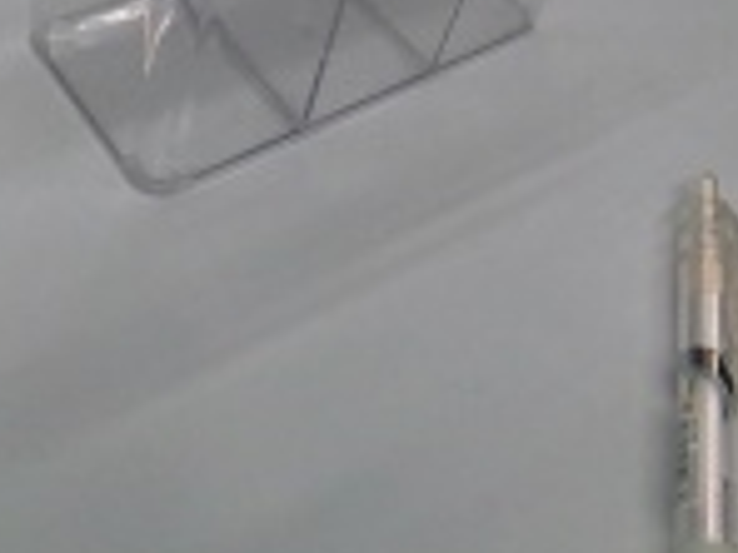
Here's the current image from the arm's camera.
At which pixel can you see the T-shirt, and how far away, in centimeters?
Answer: I can't find the T-shirt in this picture.
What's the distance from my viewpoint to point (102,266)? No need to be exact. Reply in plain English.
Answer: Seen from the camera, point (102,266) lies at a depth of 22 centimeters.
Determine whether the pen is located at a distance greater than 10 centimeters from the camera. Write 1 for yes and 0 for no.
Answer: 1
